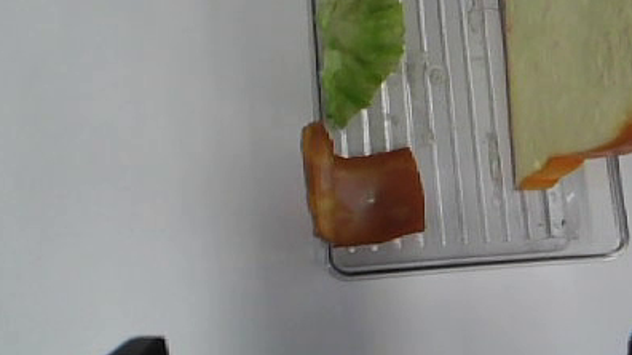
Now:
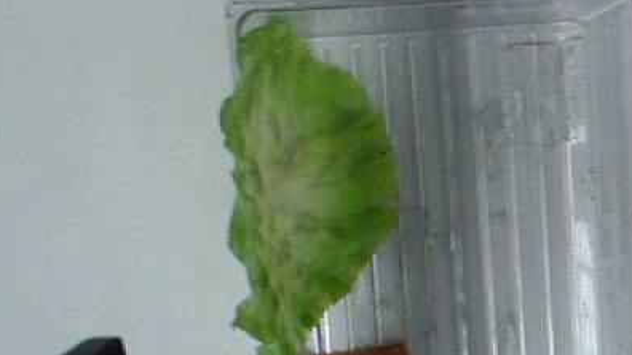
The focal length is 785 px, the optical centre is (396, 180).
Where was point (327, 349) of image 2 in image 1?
[346, 155]
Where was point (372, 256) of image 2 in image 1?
[383, 83]
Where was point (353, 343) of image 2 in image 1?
[368, 149]
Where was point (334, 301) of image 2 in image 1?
[355, 110]
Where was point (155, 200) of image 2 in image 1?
[218, 31]
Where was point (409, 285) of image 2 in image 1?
[412, 107]
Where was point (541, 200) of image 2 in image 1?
[508, 50]
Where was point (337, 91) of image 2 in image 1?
out of view
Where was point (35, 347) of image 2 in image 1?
[113, 138]
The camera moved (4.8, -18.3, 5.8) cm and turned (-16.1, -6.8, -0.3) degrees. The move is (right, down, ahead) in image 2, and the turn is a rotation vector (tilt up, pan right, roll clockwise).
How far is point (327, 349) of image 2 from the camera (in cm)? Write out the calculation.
Match in image 1: (346, 155)
Lens distortion: small
Corrected for the turn = (346, 155) rotated by (16.1, 6.8, 0.3) degrees = (440, -74)
Disparity in y = -74 - 349 = -423 px
Pixels from centre = -74 - 180 = -254 px
Depth = (focal length * move down - pixels from centre * move ahead) / disparity = (785 * (-18.3) - (-254) * 5.8) / (-423) = (-14365.5 - (-1473.2)) / (-423) = -12892.3 / (-423) = 30.5 cm
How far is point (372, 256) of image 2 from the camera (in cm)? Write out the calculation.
Match in image 1: (383, 83)
Lens distortion: small
Corrected for the turn = (383, 83) rotated by (16.1, 6.8, 0.3) degrees = (481, -157)
Disparity in y = -157 - 256 = -413 px
Pixels from centre = -157 - 180 = -337 px
Depth = (focal length * move down - pixels from centre * move ahead) / disparity = (785 * (-18.3) - (-337) * 5.8) / (-413) = (-14365.5 - (-1954.6)) / (-413) = -12410.9 / (-413) = 30.1 cm
